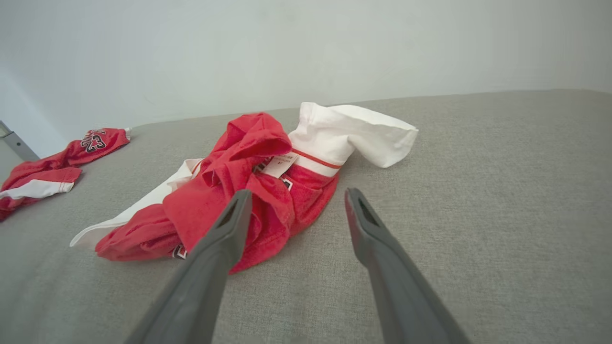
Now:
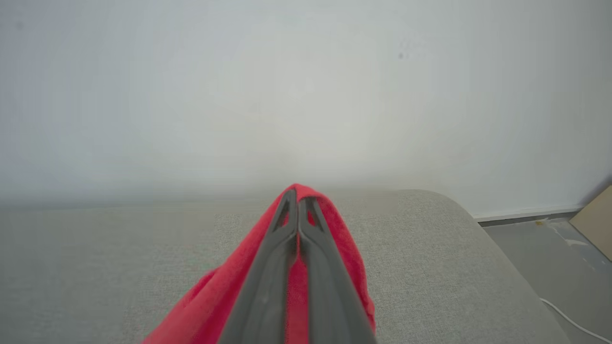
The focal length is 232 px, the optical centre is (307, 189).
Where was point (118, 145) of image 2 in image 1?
[271, 76]
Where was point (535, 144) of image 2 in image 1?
out of view
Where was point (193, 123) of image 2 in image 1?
[328, 50]
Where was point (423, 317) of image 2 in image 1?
[562, 142]
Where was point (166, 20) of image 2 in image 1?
out of view
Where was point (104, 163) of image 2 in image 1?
[259, 94]
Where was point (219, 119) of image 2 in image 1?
[348, 44]
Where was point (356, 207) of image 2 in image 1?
[480, 95]
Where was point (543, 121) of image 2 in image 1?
out of view
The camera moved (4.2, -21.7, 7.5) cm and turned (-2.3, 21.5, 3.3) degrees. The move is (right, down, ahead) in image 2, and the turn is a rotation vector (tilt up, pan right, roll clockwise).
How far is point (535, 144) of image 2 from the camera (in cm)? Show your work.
In image 1: out of view, so can't triangulate
Depth: about 53.9 cm
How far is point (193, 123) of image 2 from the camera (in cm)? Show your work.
In image 1: (328, 50)
Lens distortion: small
Corrected for the turn = (328, 50) rotated by (2.3, -21.5, -3.3) degrees = (229, 32)
Disparity in y = 32 - 123 = -91 px
Pixels from centre = 32 - 189 = -157 px
Depth = (focal length * move down - pixels from centre * move ahead) / disparity = (232 * (-21.7) - (-157) * 7.5) / (-91) = (-5034.4 - (-1177.5)) / (-91) = -3856.9 / (-91) = 42.4 cm
